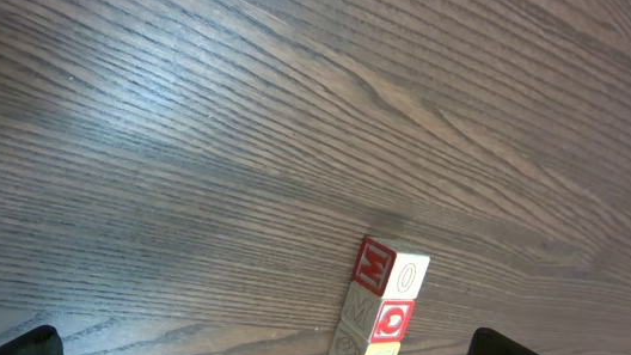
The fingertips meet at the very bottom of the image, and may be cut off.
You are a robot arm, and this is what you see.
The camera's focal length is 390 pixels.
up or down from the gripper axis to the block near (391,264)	down
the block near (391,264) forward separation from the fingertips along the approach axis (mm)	123
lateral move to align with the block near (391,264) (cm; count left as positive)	-8.0
